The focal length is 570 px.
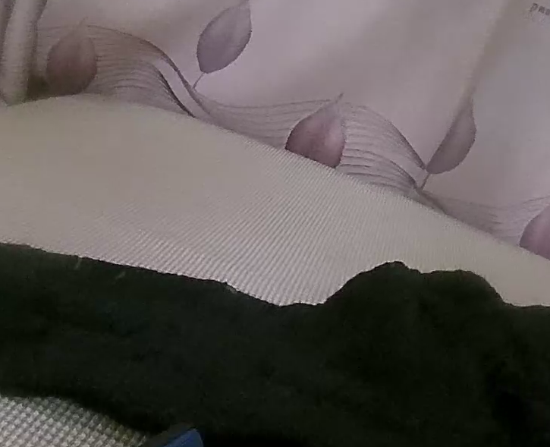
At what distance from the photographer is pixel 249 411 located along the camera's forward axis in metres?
0.188

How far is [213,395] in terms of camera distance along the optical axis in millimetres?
194

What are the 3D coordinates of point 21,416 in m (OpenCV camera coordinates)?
(-0.099, 0.068, 0.190)

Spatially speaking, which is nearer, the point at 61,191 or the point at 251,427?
the point at 251,427

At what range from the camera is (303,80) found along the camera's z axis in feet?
1.821

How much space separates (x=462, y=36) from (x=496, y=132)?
98mm

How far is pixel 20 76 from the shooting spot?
1.838 ft

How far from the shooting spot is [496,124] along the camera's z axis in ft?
1.628

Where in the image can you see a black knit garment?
(400, 366)

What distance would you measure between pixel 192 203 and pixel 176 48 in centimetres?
24.5

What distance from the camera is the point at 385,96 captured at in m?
0.535

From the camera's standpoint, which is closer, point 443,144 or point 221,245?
point 221,245

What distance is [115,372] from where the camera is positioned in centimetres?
20.1

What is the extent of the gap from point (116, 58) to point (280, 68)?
17.9cm

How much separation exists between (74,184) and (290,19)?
27.8 cm

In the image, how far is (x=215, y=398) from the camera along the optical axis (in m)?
0.192

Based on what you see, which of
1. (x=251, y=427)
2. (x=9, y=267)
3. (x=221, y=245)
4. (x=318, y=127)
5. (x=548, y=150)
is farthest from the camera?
(x=318, y=127)

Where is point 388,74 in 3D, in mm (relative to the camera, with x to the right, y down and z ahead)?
(104, -145, 527)
